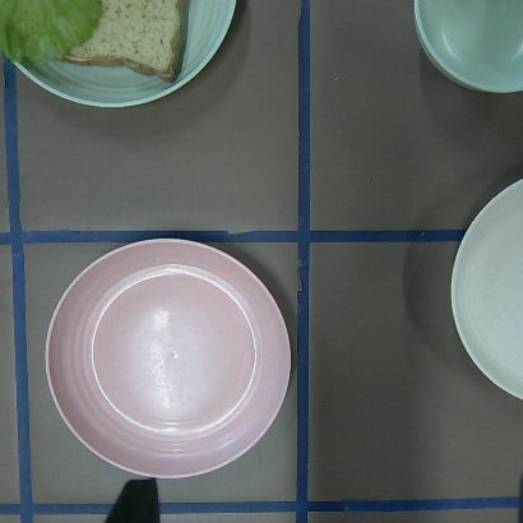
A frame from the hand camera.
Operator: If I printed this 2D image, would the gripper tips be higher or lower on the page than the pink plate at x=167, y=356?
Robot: lower
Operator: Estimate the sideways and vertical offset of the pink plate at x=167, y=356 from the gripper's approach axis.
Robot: left 12.0cm / down 5.0cm
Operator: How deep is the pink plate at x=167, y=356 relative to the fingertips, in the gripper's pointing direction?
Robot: ~34.5cm
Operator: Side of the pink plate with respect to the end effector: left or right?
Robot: left
